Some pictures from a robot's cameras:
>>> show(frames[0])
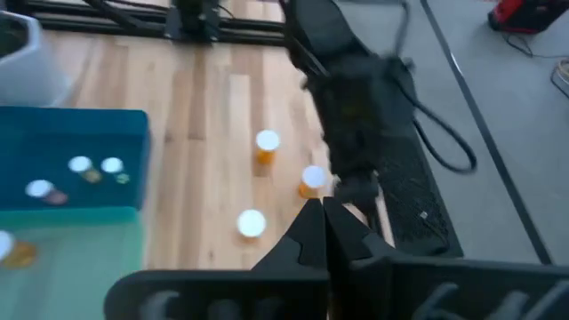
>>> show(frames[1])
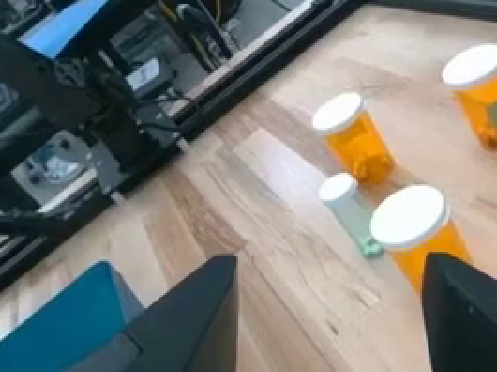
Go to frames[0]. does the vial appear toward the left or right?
Left.
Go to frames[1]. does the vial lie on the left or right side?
Right.
